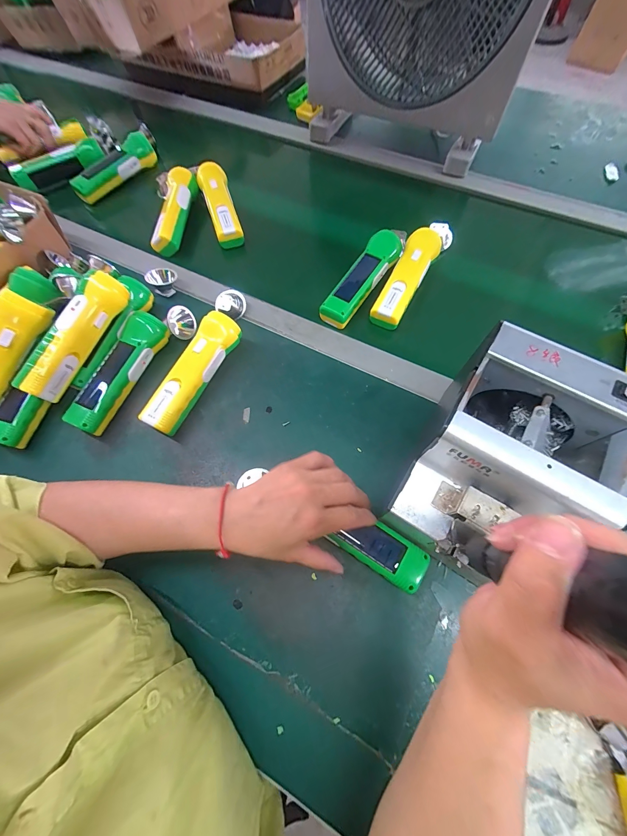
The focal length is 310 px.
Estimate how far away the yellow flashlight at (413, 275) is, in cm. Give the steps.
Edge pixels: (442, 222), (375, 323)
Physical size ~ 18.0 cm
Size in pixels = sqrt((442 - 375)**2 + (323 - 222)**2) = 121 px
Distance from the camera = focal length * physical size / size in pixels = 310 * 18.0 / 121 = 46.1 cm
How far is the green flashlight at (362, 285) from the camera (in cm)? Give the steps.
Edge pixels: (397, 231), (328, 324)
Physical size ~ 17.3 cm
Size in pixels = sqrt((397 - 328)**2 + (324 - 231)**2) = 116 px
Distance from the camera = focal length * physical size / size in pixels = 310 * 17.3 / 116 = 46.2 cm
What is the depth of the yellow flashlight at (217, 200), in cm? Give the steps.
Edge pixels: (206, 161), (232, 248)
Physical size ~ 15.7 cm
Size in pixels = sqrt((232 - 206)**2 + (248 - 161)**2) = 91 px
Distance from the camera = focal length * physical size / size in pixels = 310 * 15.7 / 91 = 53.5 cm
